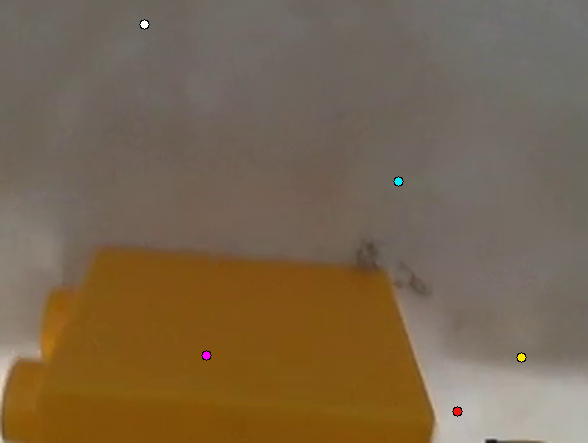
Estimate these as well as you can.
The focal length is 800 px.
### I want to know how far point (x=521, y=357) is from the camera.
0.112 meters

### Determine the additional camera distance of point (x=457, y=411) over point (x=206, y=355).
0.033 meters

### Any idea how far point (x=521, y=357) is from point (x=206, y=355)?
0.050 meters

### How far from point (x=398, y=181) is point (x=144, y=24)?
0.037 meters

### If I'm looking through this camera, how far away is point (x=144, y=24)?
0.092 meters

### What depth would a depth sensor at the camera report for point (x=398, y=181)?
0.101 meters

